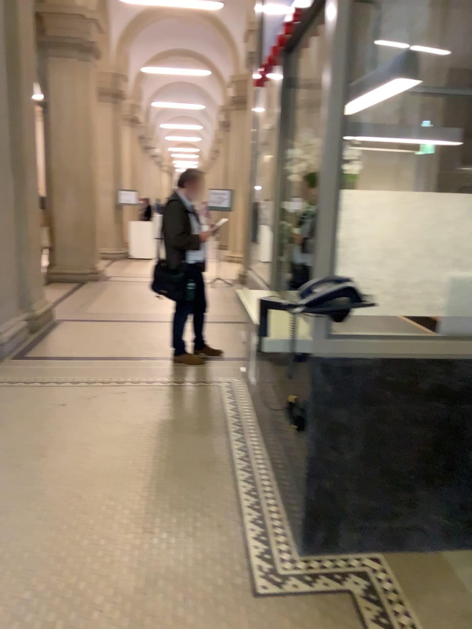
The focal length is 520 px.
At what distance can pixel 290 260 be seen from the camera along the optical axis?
3.69 m

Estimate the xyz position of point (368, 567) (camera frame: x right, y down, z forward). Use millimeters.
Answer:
(567, 1097, 2236)

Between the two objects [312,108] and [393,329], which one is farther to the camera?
[312,108]

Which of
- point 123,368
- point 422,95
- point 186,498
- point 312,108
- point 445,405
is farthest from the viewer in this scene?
point 123,368

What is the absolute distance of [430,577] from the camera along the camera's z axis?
219 cm

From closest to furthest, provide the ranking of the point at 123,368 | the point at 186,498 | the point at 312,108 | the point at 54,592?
the point at 54,592, the point at 186,498, the point at 312,108, the point at 123,368

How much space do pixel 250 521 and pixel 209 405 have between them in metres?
1.55

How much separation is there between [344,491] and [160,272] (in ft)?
10.0

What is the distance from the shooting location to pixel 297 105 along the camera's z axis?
3.09m

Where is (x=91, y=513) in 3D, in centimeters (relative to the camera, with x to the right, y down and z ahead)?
(-72, 99, 255)

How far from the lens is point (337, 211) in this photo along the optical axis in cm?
204

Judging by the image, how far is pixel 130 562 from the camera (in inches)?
87.3

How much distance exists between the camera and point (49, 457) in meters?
3.09

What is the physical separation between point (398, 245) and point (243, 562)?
4.89 ft

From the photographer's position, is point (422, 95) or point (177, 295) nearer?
point (422, 95)

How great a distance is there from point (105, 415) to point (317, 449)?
6.55 ft

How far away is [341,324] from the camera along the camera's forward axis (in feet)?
7.15

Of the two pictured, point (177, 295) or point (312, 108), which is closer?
point (312, 108)

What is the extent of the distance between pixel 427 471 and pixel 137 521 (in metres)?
1.37

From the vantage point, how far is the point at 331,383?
2.16m

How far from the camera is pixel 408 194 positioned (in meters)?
2.07

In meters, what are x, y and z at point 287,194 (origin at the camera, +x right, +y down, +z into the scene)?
(0.36, -0.84, 3.67)

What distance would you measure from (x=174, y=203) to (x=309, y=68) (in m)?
2.05
